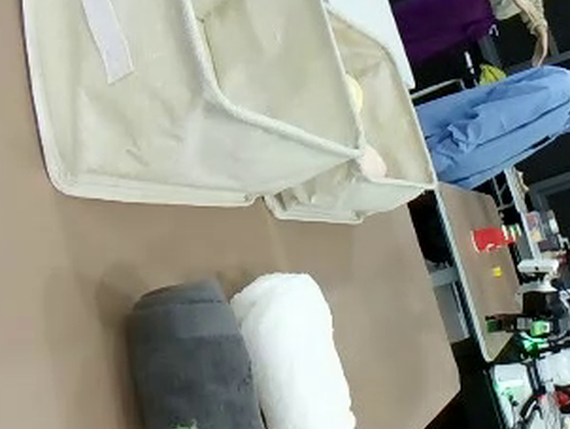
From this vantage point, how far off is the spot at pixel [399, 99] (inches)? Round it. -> 37 inches
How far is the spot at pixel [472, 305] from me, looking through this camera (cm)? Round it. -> 197 centimetres
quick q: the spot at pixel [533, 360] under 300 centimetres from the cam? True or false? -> true
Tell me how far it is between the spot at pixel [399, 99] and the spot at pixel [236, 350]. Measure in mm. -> 593 millimetres
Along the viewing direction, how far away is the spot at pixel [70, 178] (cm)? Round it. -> 45 centimetres
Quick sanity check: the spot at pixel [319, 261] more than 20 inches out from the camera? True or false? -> true
